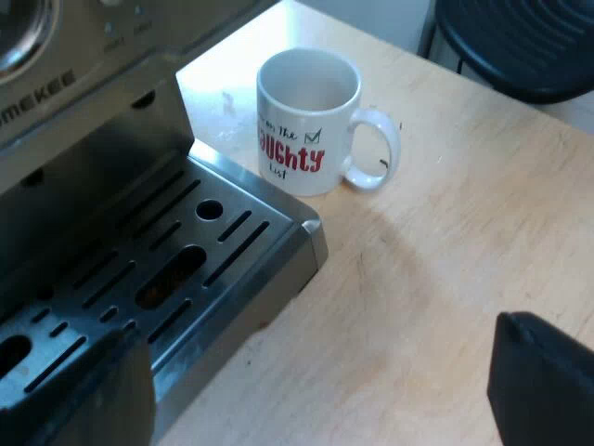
Do you see a dark chair seat anywhere? -> yes
What distance is the white mug from the camera at? Report lengths in centimetres. -> The camera is 40.8 centimeters from the white mug.
Work out whether the point at (328, 424) or the point at (349, 120) is the more distant one. -> That's the point at (349, 120).
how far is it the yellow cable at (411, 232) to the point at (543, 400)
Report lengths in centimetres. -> I don't see the yellow cable anywhere in the frame.
For this image, determine the depth of the point at (39, 90). Report lengths in centimetres. -> Depth: 16.8 centimeters.
